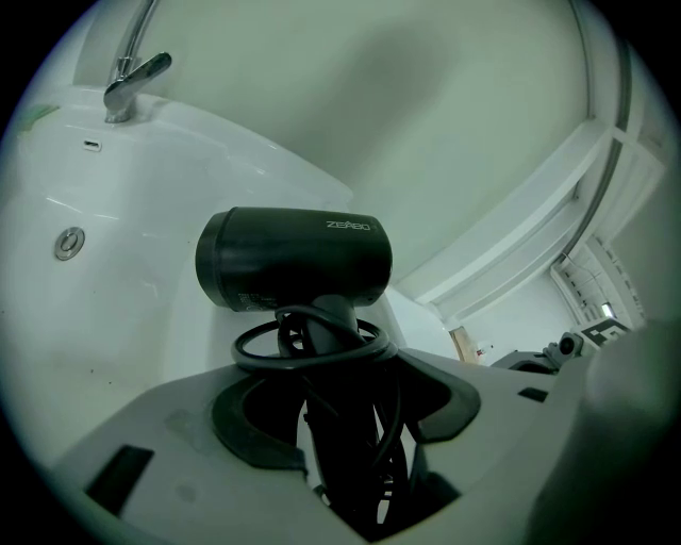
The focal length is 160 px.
**Question:** Can you tell me whether the spot at x=454, y=333 or the barrel at x=292, y=260 is closer to the camera?
Options: the barrel at x=292, y=260 | the spot at x=454, y=333
**Answer:** the barrel at x=292, y=260

**Question:** Hey, which is nearer the camera, the spot at x=445, y=316 or the spot at x=234, y=280?
Options: the spot at x=445, y=316 | the spot at x=234, y=280
**Answer:** the spot at x=234, y=280

**Question:** What is the depth value of the spot at x=205, y=282?
Options: 308 mm | 95 mm | 171 mm
**Answer:** 95 mm

**Question:** what depth is the spot at x=328, y=207 at
Options: 334 mm | 573 mm
**Answer:** 334 mm

**Question:** Which of these is closer to the viewer: the spot at x=276, y=161 or the spot at x=338, y=310?
Options: the spot at x=276, y=161 | the spot at x=338, y=310
**Answer:** the spot at x=338, y=310

**Question:** Quick check: how far is the barrel at x=292, y=260 from the spot at x=276, y=161?
Options: 173 mm | 104 mm | 475 mm | 287 mm
**Answer:** 287 mm

**Question:** I need the actual distance from the spot at x=234, y=280 to the spot at x=338, y=310, not the on-screen one.
Options: 71 mm | 37 mm
**Answer:** 71 mm

